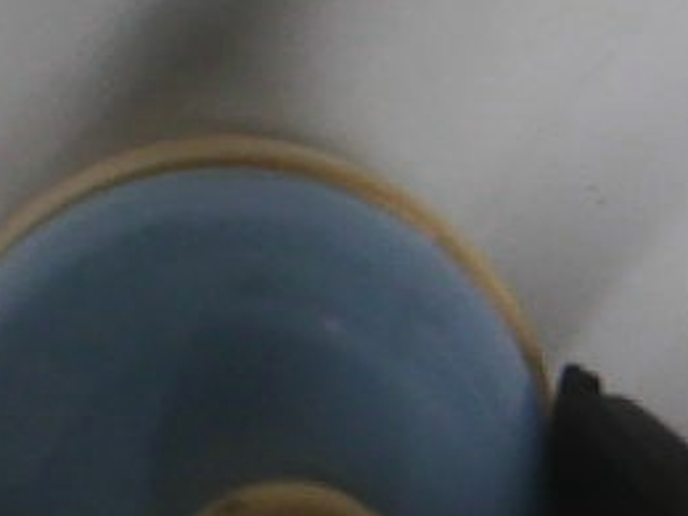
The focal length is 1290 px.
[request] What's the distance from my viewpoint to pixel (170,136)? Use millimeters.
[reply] 154 millimeters.
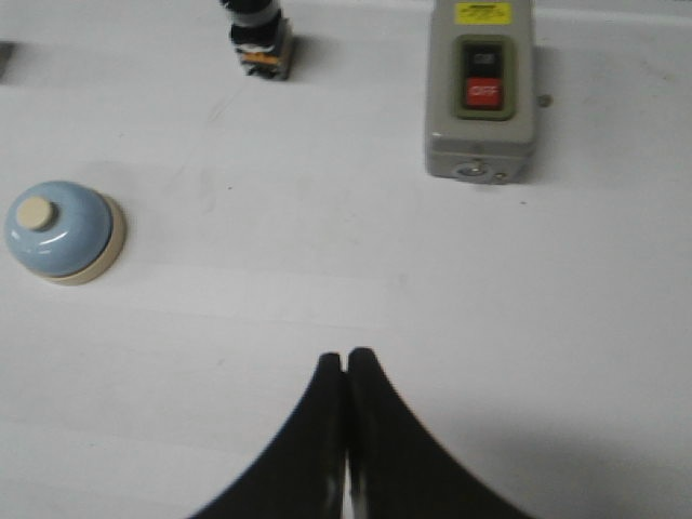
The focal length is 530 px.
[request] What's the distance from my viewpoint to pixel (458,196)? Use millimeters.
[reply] 335 millimeters.
